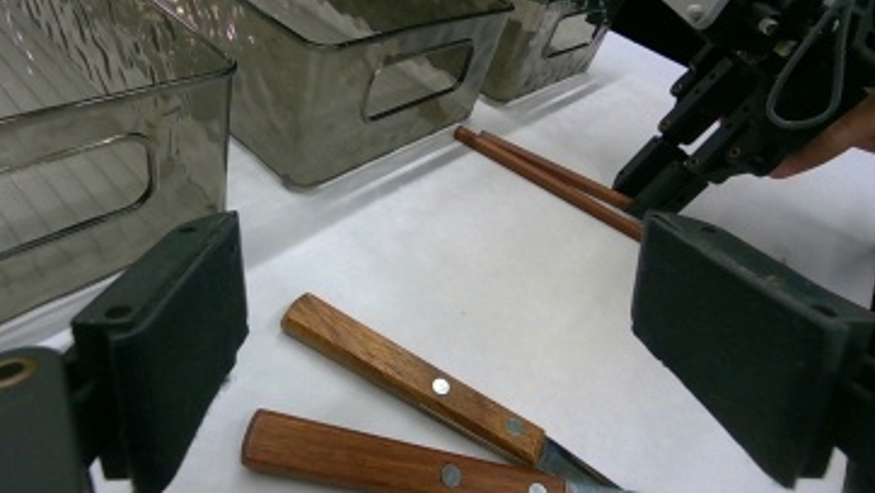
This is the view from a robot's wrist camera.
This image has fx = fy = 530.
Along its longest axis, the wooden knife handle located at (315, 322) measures ten centimetres.
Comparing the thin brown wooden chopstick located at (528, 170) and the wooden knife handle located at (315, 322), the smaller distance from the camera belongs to the wooden knife handle.
